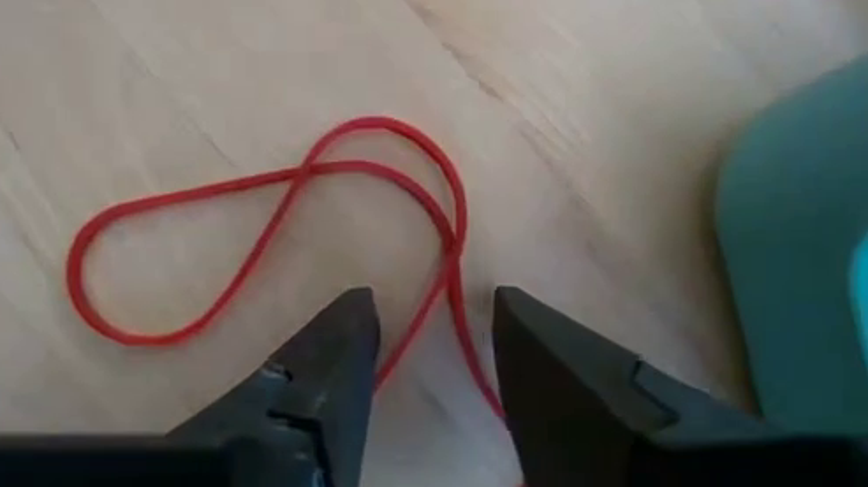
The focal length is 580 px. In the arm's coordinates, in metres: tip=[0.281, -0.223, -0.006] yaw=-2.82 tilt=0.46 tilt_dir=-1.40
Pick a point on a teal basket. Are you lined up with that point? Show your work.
Teal basket: at (826, 176)
Where the gripper would land: (417, 319)
Offset right in the picture ≈ 0.057 m
Offset up in the picture ≈ 0.024 m
Picture right, in the arm's axes = (cos(yaw), sin(yaw)) = (cos(-2.82), sin(-2.82)) = (-0.949, -0.316)
Picture up, in the arm's axes = (-sin(yaw), cos(yaw)) = (0.316, -0.949)
Move = offset right × picture right + offset up × picture up = 0.057 × (-0.949, -0.316) + 0.024 × (0.316, -0.949) = (-0.047, -0.041) m
Goal = tip + move = (0.281, -0.223) + (-0.047, -0.041) = (0.234, -0.264) m
Distance to move = √((-0.047)² + (-0.041)²) = 0.062 m
Lined up (within 0.02 m)? 0.062 ≥ 0.02, so no
